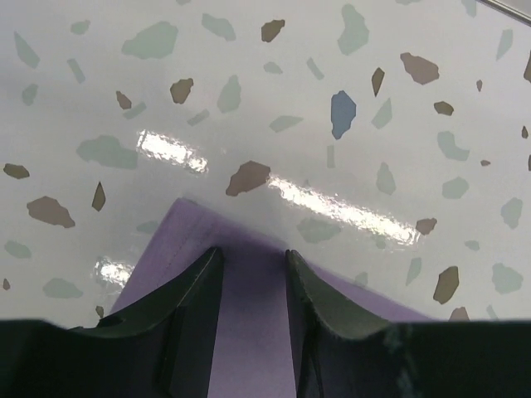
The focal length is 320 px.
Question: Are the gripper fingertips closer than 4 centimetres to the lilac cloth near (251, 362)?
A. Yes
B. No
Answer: B

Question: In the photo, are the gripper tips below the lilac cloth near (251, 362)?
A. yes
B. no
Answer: B

